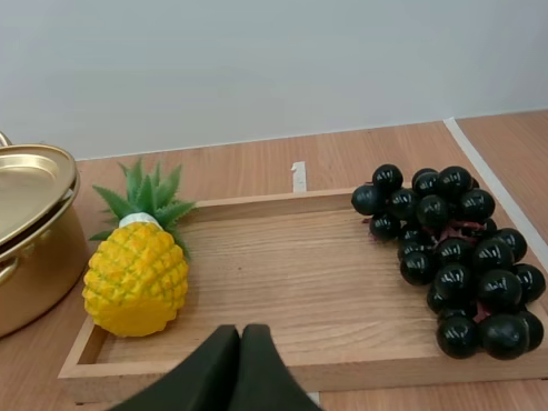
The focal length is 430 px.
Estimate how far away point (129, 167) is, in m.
0.469
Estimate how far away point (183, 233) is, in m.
0.343
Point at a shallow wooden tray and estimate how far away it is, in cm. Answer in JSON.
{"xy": [291, 263], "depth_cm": 30.1}
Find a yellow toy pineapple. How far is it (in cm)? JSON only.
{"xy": [136, 277], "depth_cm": 23.0}
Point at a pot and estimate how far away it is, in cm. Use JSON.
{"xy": [10, 250], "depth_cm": 25.2}
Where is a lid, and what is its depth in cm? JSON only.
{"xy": [12, 186], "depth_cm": 30.6}
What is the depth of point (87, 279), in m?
0.239
